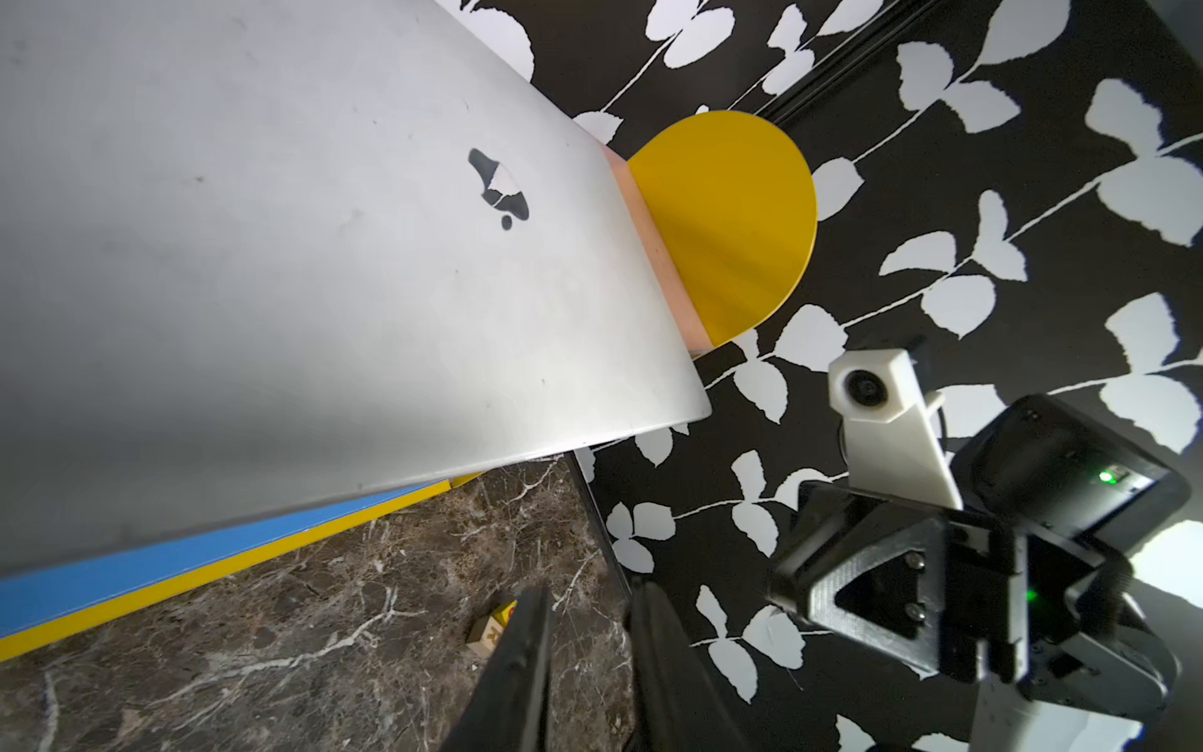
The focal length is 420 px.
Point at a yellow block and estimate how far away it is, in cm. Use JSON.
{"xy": [720, 173], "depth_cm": 37.2}
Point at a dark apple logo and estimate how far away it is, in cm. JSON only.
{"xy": [503, 197], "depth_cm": 17.2}
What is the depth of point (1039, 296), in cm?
53.7
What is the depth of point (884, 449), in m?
0.213
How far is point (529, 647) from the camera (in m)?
0.073
